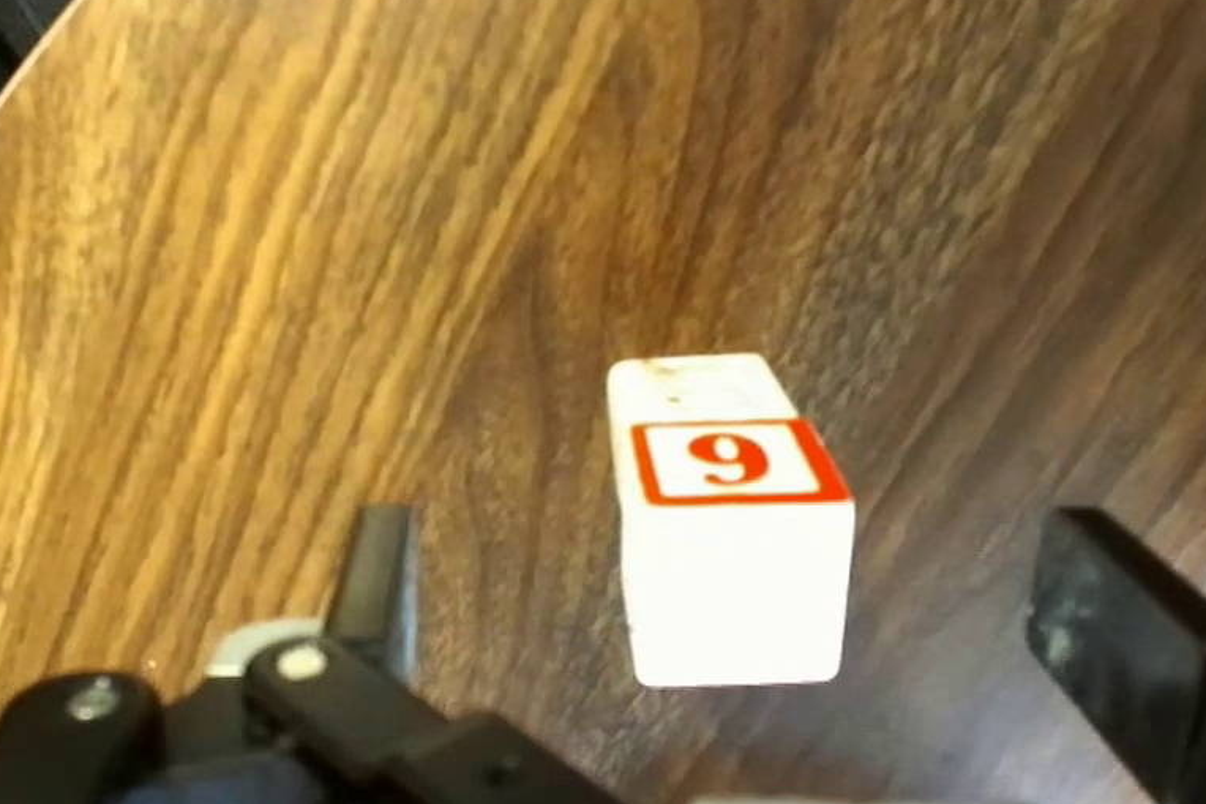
A grasp on the bottom block at 695,386 requires a jaw opening of about 3.3 centimetres.
The true width of the top block at 736,593 is 3.3 centimetres.
From the top block at 736,593 to the bottom block at 695,386 it is 4.6 centimetres.
